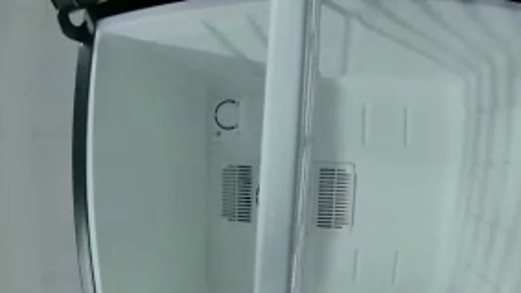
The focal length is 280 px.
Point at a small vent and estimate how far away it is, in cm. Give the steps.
Pixel: (326, 196)
Endpoints: (335, 164), (335, 229)
Size in the image = 229 − 164 = 65 px
Actual size ≈ 9.1 cm
Depth = focal length × actual size ÷ size in the image = 280 × 9.1 ÷ 65 = 39.2 cm
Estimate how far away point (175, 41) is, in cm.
24.9
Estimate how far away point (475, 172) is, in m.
0.303
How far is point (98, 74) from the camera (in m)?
0.218
